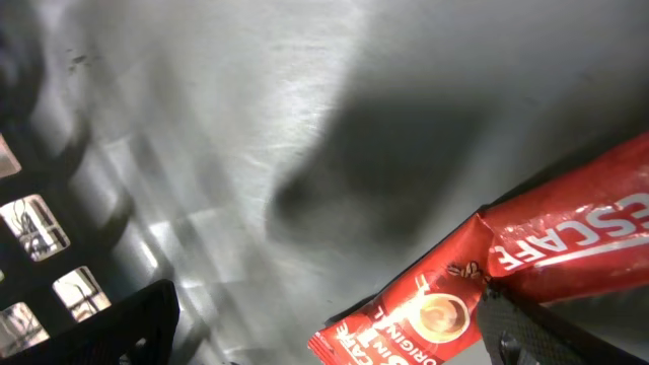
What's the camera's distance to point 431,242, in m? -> 0.096
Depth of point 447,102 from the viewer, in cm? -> 8.0
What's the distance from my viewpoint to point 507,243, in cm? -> 8.3
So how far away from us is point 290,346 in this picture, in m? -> 0.139
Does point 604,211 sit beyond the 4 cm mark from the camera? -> Yes.
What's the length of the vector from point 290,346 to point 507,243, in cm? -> 9.9
